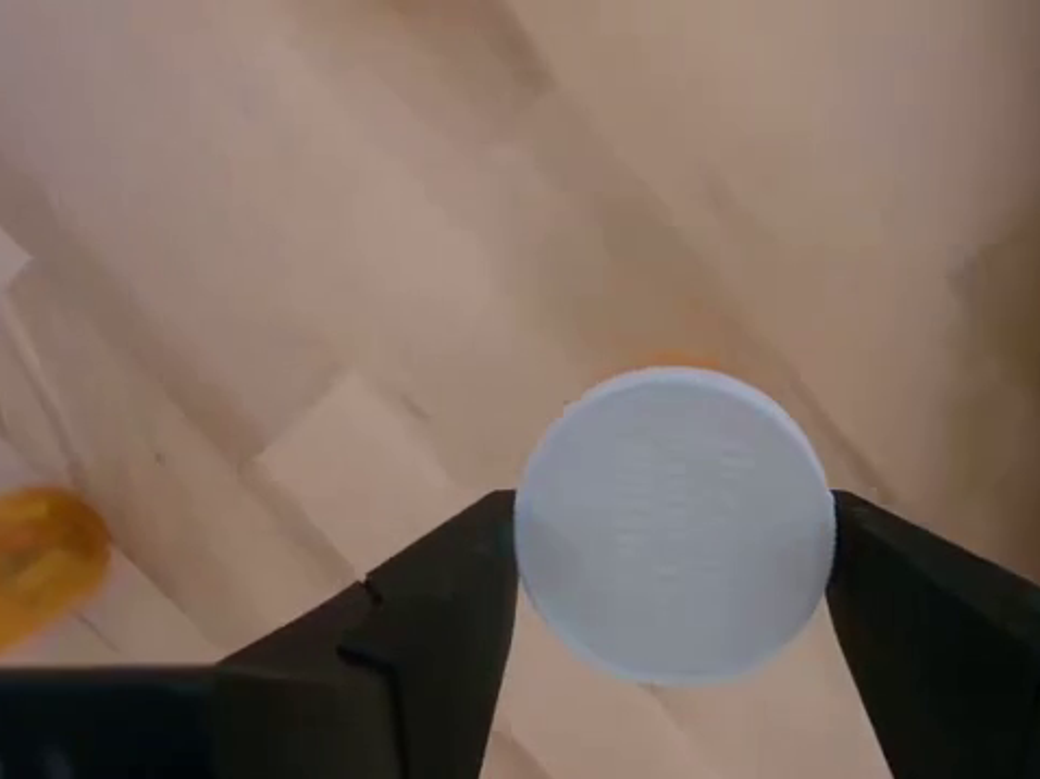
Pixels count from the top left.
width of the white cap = 4 centimetres.
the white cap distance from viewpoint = 9 centimetres.
